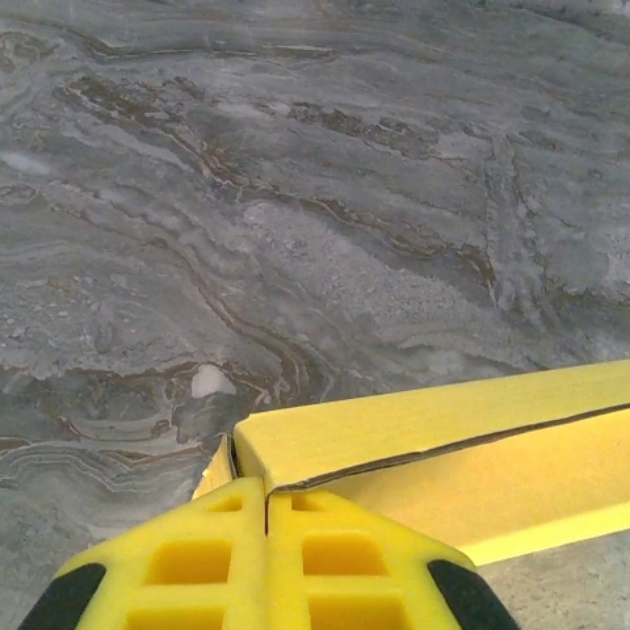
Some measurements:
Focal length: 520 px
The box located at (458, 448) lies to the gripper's right.
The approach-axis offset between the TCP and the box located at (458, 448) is 1cm.
